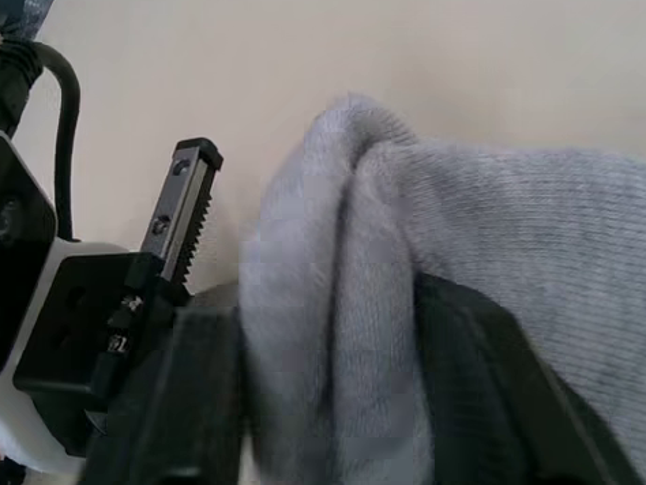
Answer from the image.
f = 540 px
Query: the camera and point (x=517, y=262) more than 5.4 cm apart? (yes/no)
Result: yes
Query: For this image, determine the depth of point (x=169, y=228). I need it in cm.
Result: The depth is 14.6 cm.
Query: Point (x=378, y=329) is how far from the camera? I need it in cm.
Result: 8.2 cm.
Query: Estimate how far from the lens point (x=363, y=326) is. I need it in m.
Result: Its depth is about 0.082 m.
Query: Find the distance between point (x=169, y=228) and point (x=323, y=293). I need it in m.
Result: Looks like 0.078 m.
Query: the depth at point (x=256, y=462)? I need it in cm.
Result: Depth: 8.6 cm.
